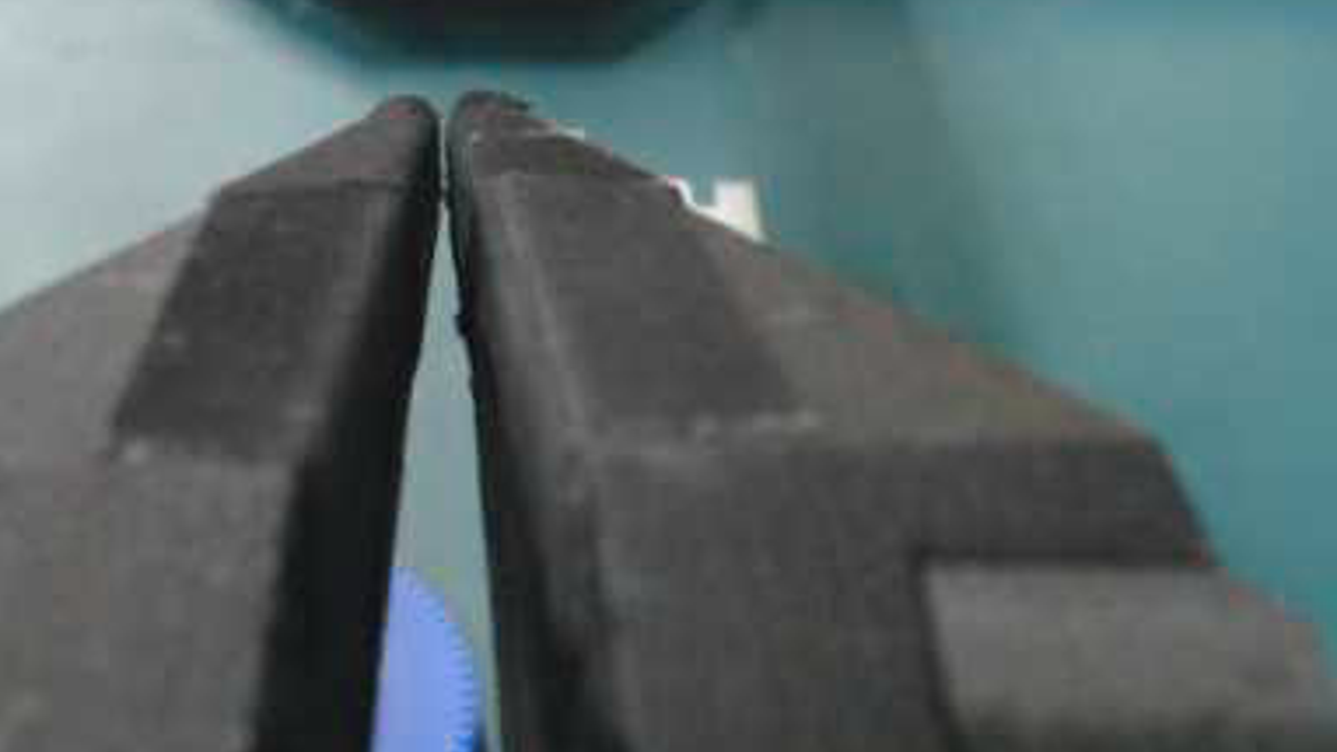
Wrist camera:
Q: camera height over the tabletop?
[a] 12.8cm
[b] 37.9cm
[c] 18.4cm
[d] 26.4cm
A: [b] 37.9cm
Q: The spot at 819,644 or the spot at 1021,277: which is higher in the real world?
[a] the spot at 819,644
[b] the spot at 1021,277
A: [a] the spot at 819,644
